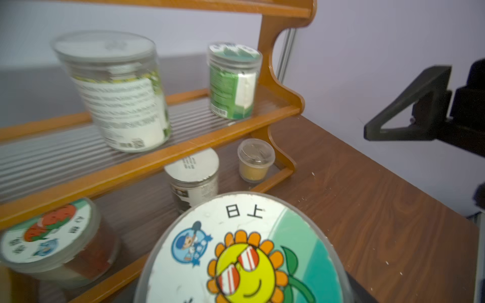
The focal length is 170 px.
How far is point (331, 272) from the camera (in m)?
0.07
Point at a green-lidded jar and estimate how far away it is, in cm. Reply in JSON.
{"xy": [233, 60], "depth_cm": 23.3}
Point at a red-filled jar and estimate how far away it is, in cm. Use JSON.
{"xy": [63, 247], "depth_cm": 17.8}
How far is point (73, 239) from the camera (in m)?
0.18
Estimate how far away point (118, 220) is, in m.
0.30
